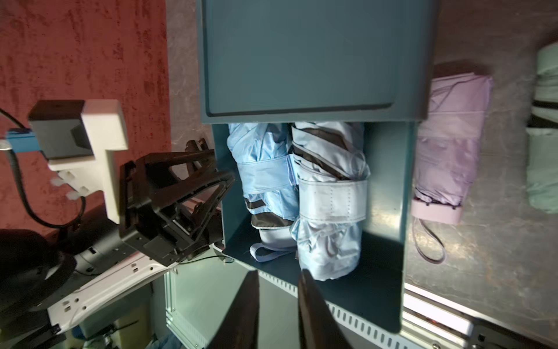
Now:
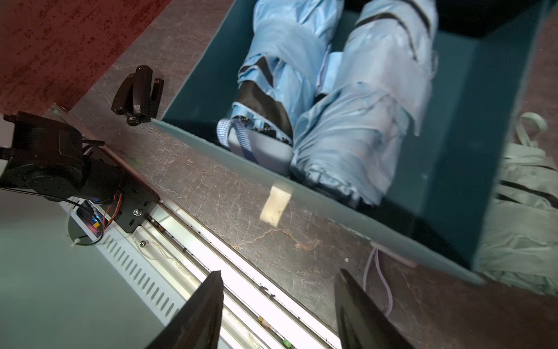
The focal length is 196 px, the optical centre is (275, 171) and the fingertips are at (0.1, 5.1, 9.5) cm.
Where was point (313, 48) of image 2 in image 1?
[275, 167]
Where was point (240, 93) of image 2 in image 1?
[252, 219]
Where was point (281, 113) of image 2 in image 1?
[278, 217]
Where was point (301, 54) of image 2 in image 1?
[270, 178]
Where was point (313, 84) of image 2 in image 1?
[288, 187]
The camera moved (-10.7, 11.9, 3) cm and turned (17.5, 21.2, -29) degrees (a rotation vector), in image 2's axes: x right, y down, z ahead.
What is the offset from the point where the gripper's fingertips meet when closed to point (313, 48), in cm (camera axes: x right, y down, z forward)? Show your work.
In image 1: (275, 167)
Lens distortion: small
Without the rotation = (275, 167) rotated by (-17.5, -21.2, 29) degrees = (186, 209)
Parallax in y = 209 - 48 = 161 px
Pixels from centre = 209 - 171 = 38 px
Depth = (focal length · move down - pixels from centre · move ahead) / parallax = (196 · 11.9 - 38 · 3) / 161 = (2332.4 - 114) / 161 = 2218.4 / 161 = 13.8 cm
Right of the camera ≈ 2.7 cm
Down from the camera ≈ -8.1 cm
Offset = (right, down, depth) - fingertips = (2.7, -8.1, 13.8) - (0.1, 5.1, 9.5) = (2.6, -13.2, 4.3) cm
Between the fingers? no
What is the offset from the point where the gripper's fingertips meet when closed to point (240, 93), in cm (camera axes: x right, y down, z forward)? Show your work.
In image 1: (252, 219)
Lens distortion: small
Without the rotation = (252, 219) rotated by (-17.5, -21.2, 29) degrees = (119, 256)
Parallax in y = 256 - 93 = 163 px
Pixels from centre = 256 - 171 = 85 px
Depth = (focal length · move down - pixels from centre · move ahead) / parallax = (196 · 11.9 - 85 · 3) / 163 = (2332.4 - 255) / 163 = 2077.4 / 163 = 12.7 cm
Right of the camera ≈ -2.3 cm
Down from the camera ≈ -4.7 cm
Offset = (right, down, depth) - fingertips = (-2.3, -4.7, 12.7) - (0.1, 5.1, 9.5) = (-2.4, -9.8, 3.2) cm
Between the fingers? no
